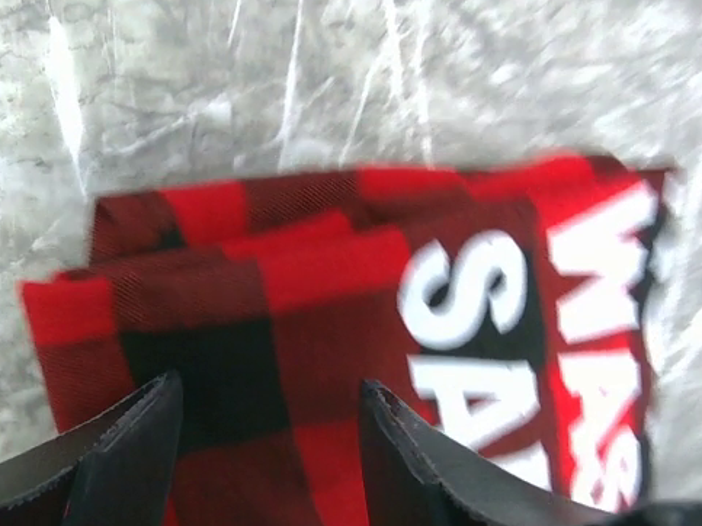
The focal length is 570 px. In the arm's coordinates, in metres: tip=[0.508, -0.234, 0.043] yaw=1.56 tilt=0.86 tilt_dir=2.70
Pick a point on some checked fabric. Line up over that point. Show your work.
Checked fabric: at (271, 289)
Spot straight below the gripper: (252, 380)
Gap right in the picture ≈ 0.005 m
Gap up in the picture ≈ 0.025 m
Picture right, in the arm's axes = (cos(yaw), sin(yaw)) = (cos(1.56), sin(1.56)) = (0.011, 1.000)
Picture up, in the arm's axes = (-sin(yaw), cos(yaw)) = (-1.000, 0.011)
Move = gap right × picture right + gap up × picture up = 0.005 × (0.011, 1.000) + 0.025 × (-1.000, 0.011) = (-0.025, 0.005) m
New position = tip + move = (0.508, -0.234) + (-0.025, 0.005) = (0.483, -0.229) m
Distance to move = √((-0.025)² + 0.005²) = 0.025 m
Already lined up (within 0.02 m)? 0.025 ≥ 0.02, so no
